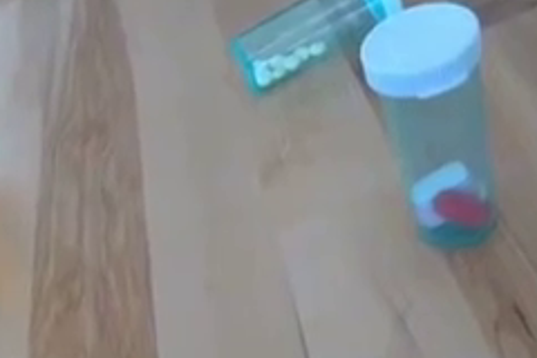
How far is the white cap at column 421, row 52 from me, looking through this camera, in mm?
Maybe 165 mm.
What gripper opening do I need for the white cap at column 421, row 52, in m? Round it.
0.03 m
